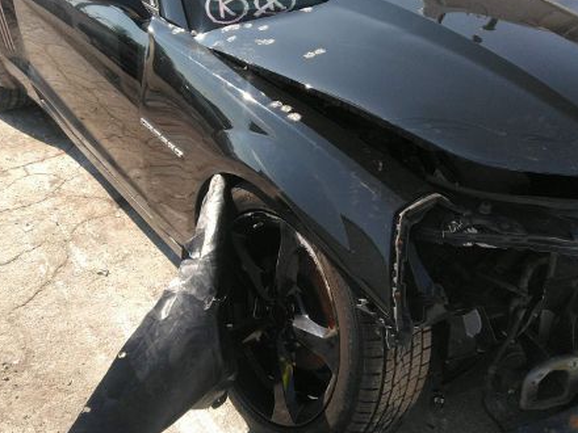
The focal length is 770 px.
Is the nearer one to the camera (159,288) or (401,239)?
(401,239)

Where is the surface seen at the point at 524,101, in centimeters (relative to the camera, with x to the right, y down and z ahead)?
(63, -31, 203)

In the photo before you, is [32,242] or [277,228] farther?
[32,242]

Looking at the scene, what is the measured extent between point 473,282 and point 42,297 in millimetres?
1894

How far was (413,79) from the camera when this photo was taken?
6.88ft

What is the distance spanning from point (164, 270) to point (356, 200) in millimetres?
1584

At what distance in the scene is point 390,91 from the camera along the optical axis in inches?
80.8

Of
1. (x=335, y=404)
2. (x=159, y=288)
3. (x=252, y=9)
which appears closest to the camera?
(x=335, y=404)

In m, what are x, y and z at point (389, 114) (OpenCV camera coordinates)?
(0.26, -0.26, 1.98)

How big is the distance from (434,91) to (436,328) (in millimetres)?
667

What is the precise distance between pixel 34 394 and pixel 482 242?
5.61ft

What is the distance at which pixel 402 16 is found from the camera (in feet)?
7.90

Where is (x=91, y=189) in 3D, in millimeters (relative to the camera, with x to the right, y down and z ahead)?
(-1012, -140, 3984)

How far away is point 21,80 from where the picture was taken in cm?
405

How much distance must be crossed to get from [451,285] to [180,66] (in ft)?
3.77

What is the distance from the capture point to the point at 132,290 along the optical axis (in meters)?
3.24

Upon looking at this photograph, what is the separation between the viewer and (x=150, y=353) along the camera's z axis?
2.09 metres

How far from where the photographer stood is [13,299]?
3.20 metres

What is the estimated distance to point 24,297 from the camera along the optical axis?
3.21 m

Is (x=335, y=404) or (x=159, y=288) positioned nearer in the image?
(x=335, y=404)

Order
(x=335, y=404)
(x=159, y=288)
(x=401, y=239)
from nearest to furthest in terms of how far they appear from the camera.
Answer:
(x=401, y=239) → (x=335, y=404) → (x=159, y=288)

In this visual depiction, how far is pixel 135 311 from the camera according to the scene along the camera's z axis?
311cm

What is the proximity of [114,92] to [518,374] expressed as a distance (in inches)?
71.4
